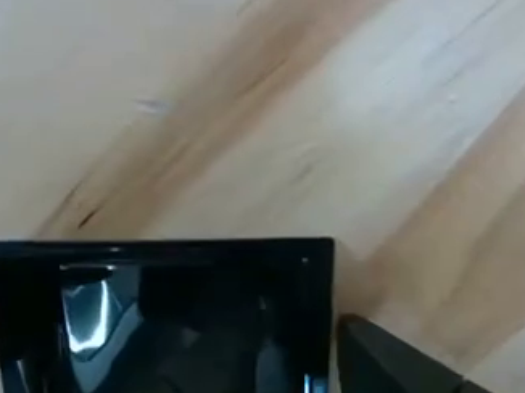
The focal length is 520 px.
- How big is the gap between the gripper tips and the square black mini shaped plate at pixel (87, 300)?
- 4.2 cm
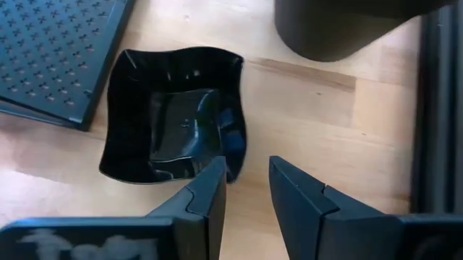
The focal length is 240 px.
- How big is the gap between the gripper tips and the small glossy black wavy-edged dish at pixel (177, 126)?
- 9.0 cm
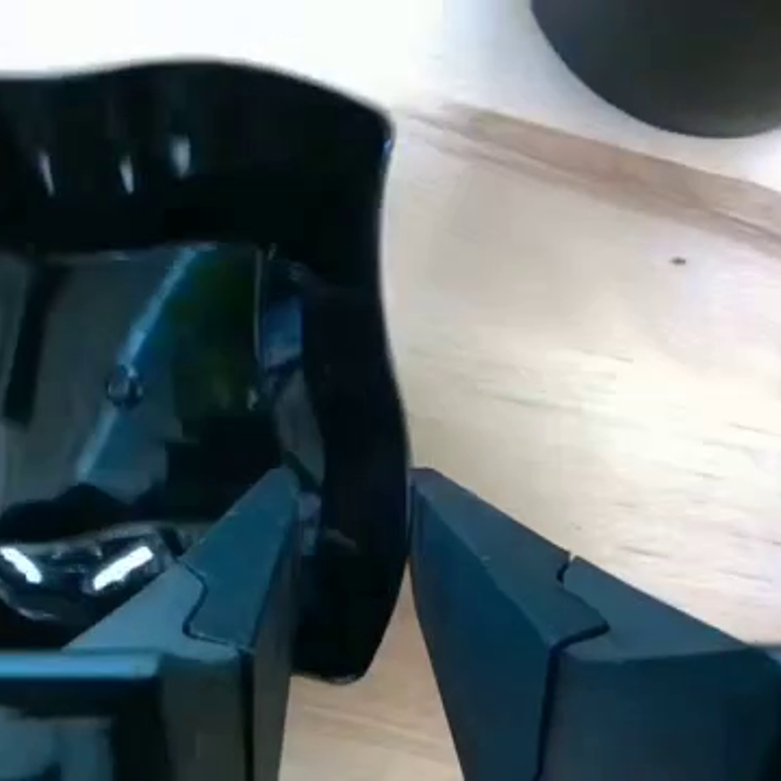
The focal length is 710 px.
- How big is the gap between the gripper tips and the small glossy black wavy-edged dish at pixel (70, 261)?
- 6.9 cm
